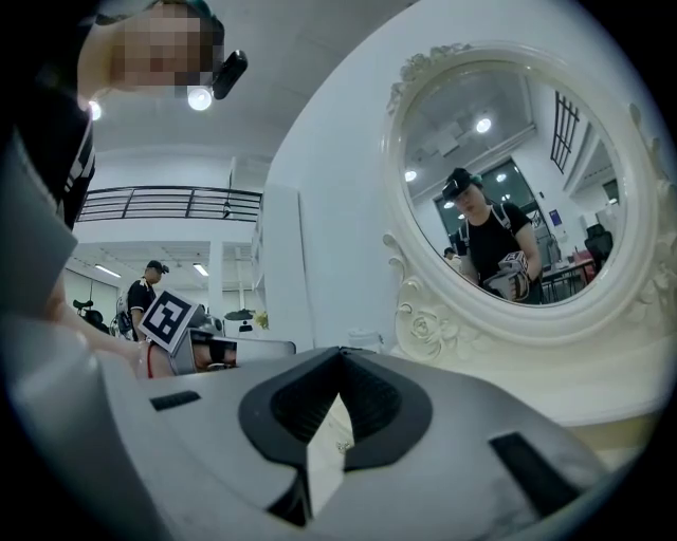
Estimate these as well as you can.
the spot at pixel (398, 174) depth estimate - 0.366 metres
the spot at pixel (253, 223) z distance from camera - 3.094 metres
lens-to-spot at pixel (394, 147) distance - 0.360 metres
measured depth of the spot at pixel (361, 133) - 0.541 metres
